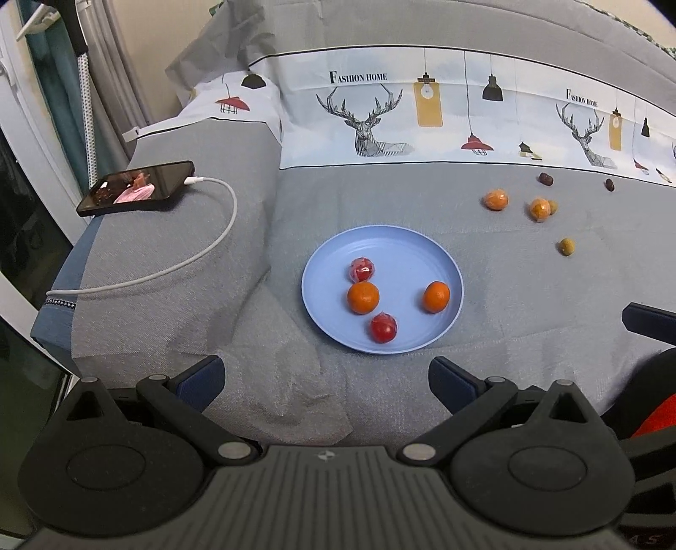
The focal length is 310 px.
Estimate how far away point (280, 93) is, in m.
0.604
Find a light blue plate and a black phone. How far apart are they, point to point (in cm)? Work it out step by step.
Light blue plate: at (409, 260), depth ~ 41.4 cm
Black phone: at (146, 188), depth ~ 30.2 cm
Difference in the image plane ~ 32.4 cm
Depth difference = 41.4 - 30.2 = 11.2 cm
Distance = sqrt(difference in the image plane**2 + depth difference**2) = sqrt(32.4**2 + 11.2**2) = 34.3 cm
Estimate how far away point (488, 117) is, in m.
0.599
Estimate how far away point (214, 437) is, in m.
0.064
